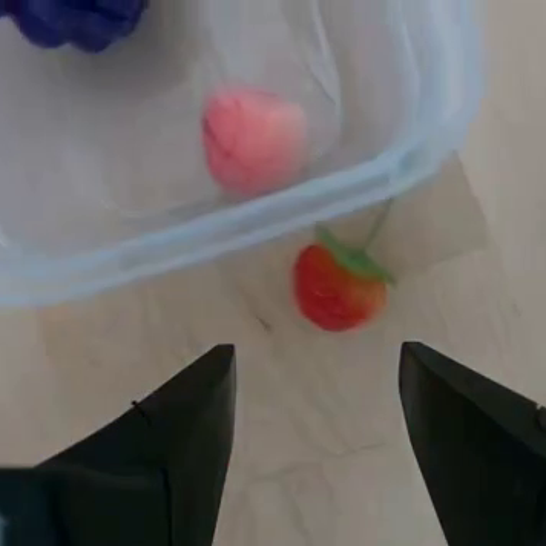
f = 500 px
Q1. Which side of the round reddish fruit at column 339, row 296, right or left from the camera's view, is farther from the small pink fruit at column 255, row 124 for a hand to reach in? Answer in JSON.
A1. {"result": "right"}

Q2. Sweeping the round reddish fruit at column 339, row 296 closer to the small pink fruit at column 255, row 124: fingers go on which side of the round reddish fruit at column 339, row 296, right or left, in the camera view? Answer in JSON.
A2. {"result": "right"}

